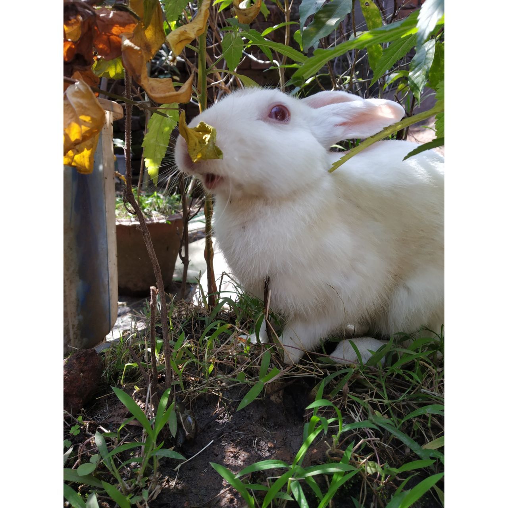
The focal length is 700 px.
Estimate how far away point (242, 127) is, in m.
0.721
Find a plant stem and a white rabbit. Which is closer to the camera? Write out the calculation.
Plant stem: at (146, 233), depth ≈ 66.9 cm
White rabbit: at (326, 216), depth ≈ 76.8 cm
Depths: 66.9 < 76.8
Closer: plant stem
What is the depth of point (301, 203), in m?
0.756
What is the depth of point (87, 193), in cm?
100.7
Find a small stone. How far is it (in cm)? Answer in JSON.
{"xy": [81, 378], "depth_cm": 74.2}
